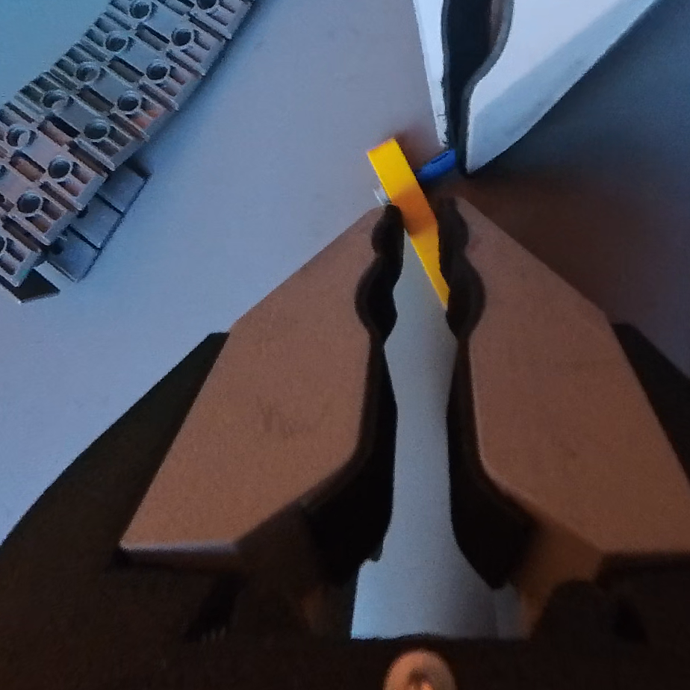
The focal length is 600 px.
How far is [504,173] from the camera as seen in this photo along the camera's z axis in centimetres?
14.3

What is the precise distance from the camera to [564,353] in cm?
8.7

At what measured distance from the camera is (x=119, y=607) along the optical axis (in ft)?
0.219

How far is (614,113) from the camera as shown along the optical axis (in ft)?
0.437

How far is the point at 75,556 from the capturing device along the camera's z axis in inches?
2.82

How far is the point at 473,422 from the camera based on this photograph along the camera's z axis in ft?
0.260

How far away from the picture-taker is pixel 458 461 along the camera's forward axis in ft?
0.263
